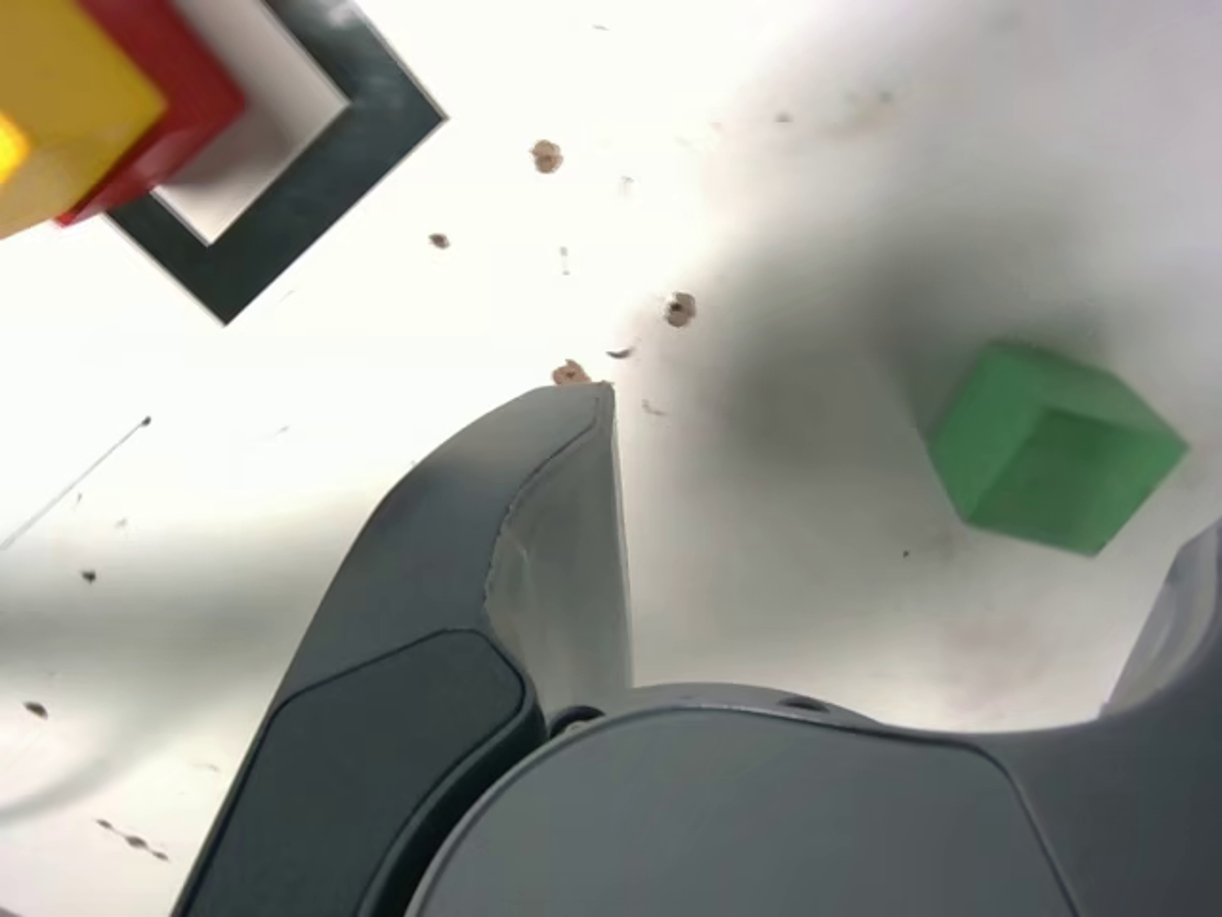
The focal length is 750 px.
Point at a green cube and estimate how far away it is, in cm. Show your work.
Pixel: (1053, 446)
Opposite edges: (962, 381), (1127, 523)
Size in the image = √((1127 − 962)² + (523 − 381)²) = 218 px
Physical size ≈ 5.7 cm
Distance from the camera = focal length × physical size ÷ size in the image = 750 × 5.7 ÷ 218 = 19.6 cm
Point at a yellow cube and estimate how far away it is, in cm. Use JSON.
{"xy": [58, 107], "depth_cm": 13.4}
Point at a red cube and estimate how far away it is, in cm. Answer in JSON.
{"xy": [176, 86], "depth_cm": 16.8}
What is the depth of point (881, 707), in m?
0.31
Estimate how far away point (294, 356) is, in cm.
23.3
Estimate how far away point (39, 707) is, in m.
0.35
